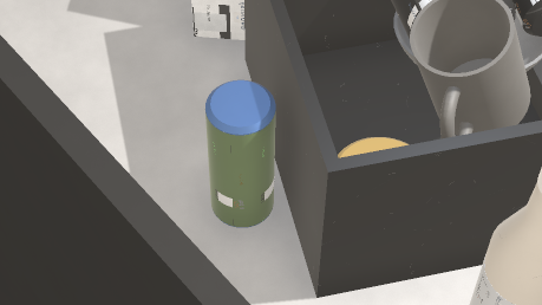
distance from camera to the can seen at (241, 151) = 780 mm.
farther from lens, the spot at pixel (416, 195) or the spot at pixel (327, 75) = The spot at pixel (327, 75).
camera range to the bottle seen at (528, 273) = 674 mm.
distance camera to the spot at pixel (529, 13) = 832 mm.
